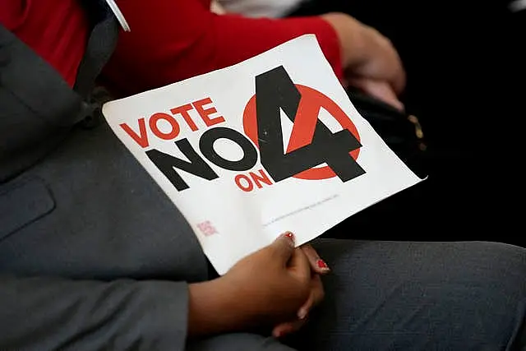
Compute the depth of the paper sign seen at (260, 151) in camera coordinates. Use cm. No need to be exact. I'd estimate 134 cm.
